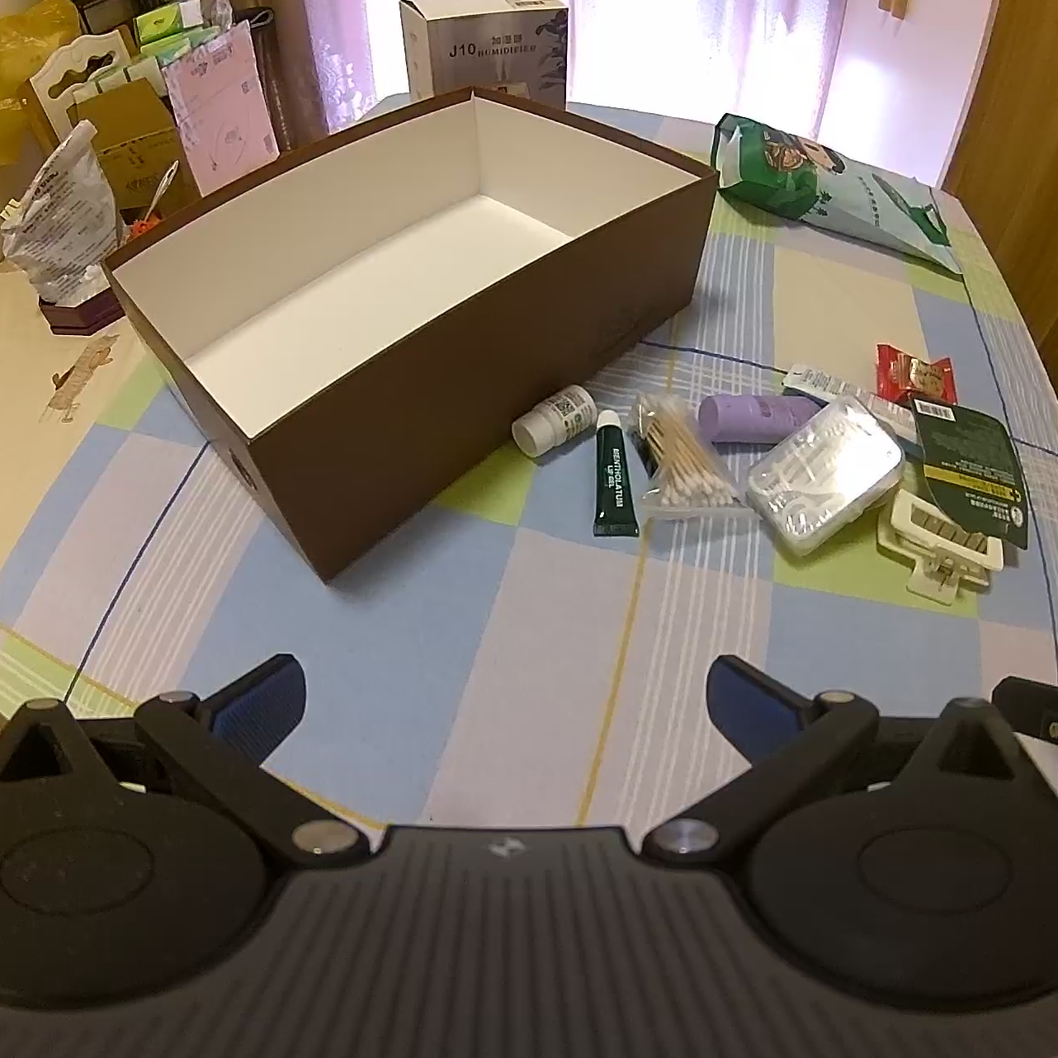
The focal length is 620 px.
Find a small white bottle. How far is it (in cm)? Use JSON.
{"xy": [567, 415], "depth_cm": 35.5}
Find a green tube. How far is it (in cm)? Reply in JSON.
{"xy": [612, 519], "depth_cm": 33.8}
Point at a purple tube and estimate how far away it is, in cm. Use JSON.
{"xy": [727, 418], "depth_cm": 34.9}
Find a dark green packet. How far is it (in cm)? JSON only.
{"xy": [970, 460], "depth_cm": 32.4}
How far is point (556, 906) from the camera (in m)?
0.050
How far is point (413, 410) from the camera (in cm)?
28.8
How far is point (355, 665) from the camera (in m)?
0.298
